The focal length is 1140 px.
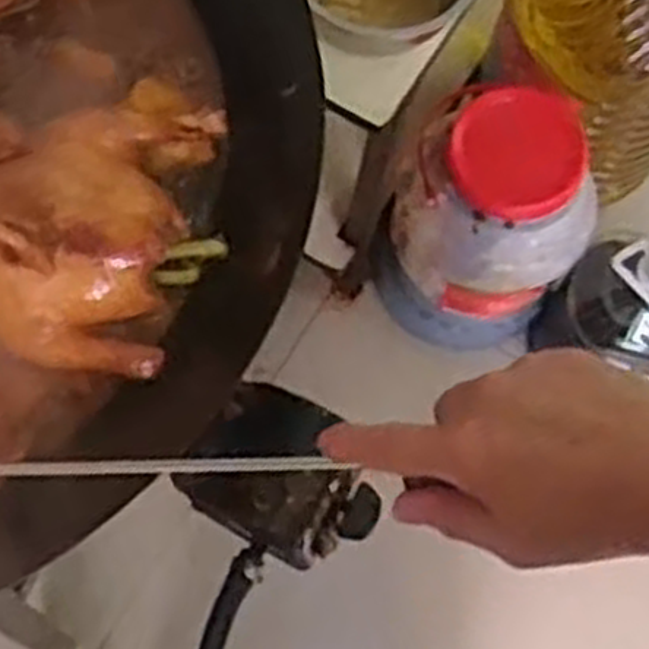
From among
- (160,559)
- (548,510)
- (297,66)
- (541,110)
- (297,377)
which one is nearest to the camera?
(548,510)

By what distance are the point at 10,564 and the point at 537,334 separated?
1.087 meters

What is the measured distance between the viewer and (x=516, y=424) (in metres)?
0.465

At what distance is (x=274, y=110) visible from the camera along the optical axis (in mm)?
724

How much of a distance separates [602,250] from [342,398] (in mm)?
412

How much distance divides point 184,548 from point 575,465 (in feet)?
3.185

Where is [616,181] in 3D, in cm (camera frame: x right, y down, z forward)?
(43.0, -21.3, 171.1)

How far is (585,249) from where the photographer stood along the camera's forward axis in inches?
52.50

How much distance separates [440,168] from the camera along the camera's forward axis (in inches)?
50.17

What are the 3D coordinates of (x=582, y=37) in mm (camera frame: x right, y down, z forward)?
(333, -371, 1468)

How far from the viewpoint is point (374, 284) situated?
1.568 meters

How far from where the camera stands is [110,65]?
0.751m

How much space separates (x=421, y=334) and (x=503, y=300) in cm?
17.7

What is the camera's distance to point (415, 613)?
4.681 feet

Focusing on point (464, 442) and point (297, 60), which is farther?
point (297, 60)

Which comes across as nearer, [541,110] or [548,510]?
[548,510]

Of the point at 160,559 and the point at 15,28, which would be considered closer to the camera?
the point at 15,28

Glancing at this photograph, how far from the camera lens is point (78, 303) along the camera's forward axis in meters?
0.669

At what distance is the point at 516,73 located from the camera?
1.407 meters

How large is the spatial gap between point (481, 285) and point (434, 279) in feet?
0.181

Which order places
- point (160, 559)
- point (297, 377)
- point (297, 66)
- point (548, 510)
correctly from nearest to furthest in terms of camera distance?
point (548, 510), point (297, 66), point (160, 559), point (297, 377)

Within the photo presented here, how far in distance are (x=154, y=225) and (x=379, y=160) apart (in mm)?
644

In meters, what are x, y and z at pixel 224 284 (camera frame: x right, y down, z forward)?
(-0.062, -0.025, 0.702)
